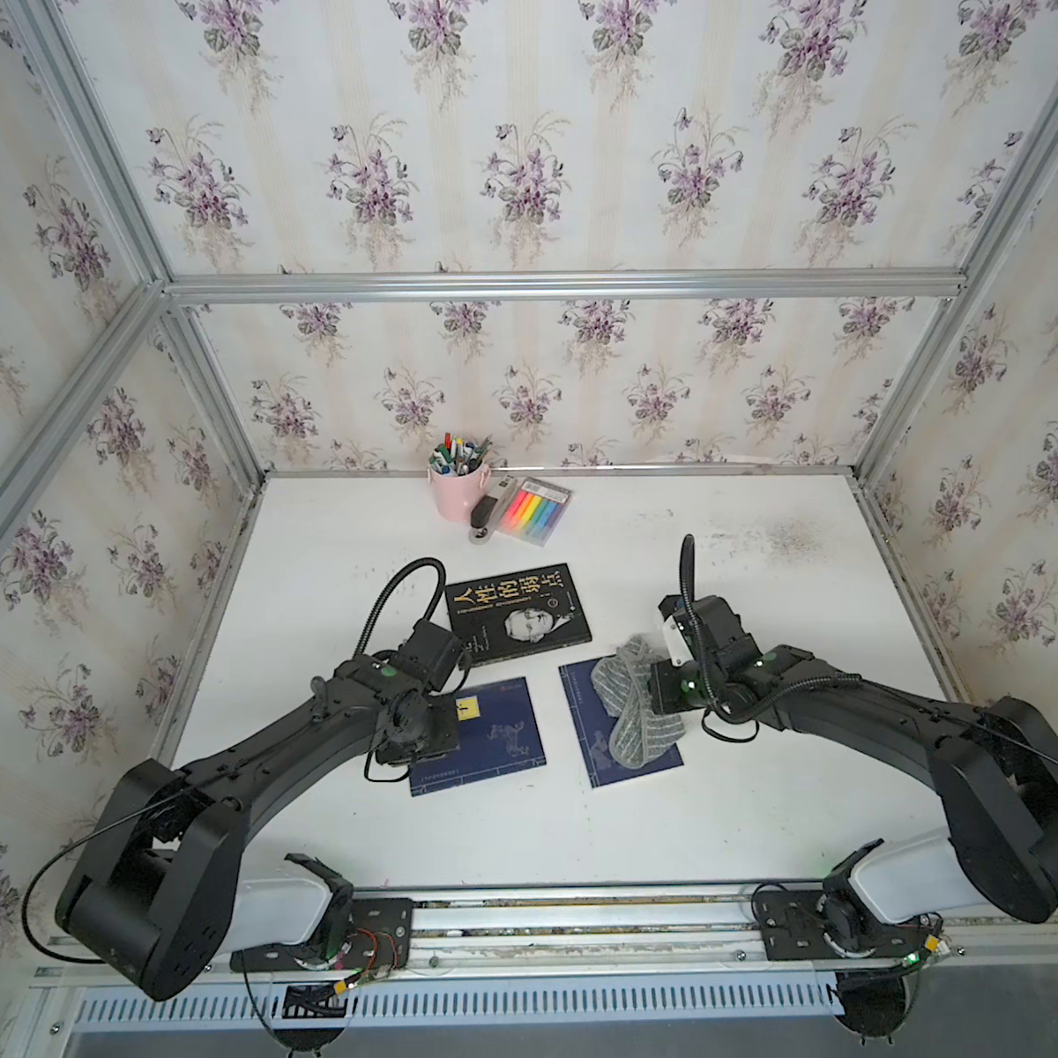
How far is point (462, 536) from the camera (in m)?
1.145
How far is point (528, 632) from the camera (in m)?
0.999
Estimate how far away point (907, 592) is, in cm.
110.9
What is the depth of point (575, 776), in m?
0.870
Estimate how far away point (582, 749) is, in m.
0.892
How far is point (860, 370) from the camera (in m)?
1.116
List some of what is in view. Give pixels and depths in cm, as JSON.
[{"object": "pink pen cup", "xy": [456, 495], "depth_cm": 112.7}, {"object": "black clip near cup", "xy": [479, 532], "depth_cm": 112.7}, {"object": "pens in cup", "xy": [453, 456], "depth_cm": 112.8}, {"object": "colourful sticky notes pack", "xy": [533, 511], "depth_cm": 116.5}]
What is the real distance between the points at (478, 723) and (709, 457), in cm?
70.7
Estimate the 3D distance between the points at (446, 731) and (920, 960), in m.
0.586
